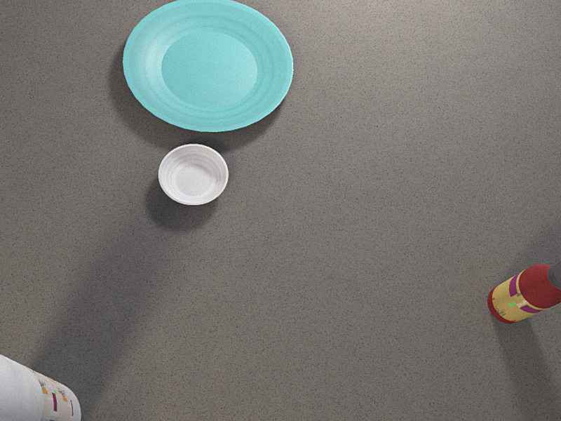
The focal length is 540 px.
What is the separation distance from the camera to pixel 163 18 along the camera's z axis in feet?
2.825

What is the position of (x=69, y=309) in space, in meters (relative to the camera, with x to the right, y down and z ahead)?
(-0.265, 0.124, 0.673)

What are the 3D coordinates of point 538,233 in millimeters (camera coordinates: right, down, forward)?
(385, 34, 800)

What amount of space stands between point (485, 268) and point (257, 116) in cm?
39.8

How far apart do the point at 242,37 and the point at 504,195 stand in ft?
1.596

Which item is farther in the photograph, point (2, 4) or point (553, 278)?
point (2, 4)

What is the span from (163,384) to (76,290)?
164 mm

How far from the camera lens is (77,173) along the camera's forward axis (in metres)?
0.751

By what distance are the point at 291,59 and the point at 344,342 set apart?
0.444 m

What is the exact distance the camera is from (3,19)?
33.27 inches

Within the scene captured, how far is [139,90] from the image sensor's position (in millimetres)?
797

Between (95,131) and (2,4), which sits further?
(2,4)

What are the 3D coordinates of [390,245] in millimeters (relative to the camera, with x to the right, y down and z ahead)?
(156, 49, 763)

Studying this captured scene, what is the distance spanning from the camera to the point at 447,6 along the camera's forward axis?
0.975 meters

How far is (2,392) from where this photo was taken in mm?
404

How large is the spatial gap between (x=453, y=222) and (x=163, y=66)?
50.5 centimetres

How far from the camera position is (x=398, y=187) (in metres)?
0.804

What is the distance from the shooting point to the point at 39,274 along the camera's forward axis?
686 millimetres

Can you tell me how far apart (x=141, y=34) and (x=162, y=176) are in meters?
0.255

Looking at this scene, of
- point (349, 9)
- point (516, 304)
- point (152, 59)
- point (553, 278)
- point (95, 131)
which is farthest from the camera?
point (349, 9)

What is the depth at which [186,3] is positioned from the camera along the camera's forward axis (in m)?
0.875

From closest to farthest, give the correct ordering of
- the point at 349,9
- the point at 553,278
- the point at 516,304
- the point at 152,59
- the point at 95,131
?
the point at 553,278
the point at 516,304
the point at 95,131
the point at 152,59
the point at 349,9

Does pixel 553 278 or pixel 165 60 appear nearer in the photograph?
pixel 553 278
